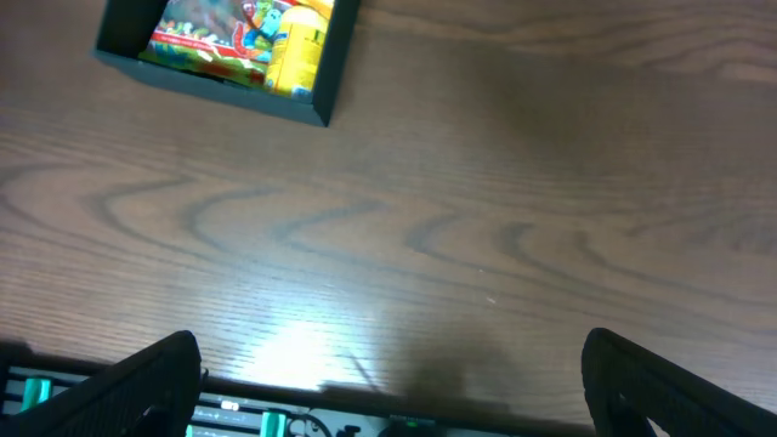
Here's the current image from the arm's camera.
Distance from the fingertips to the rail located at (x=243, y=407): 359 millimetres.
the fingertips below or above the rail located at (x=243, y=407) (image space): Above.
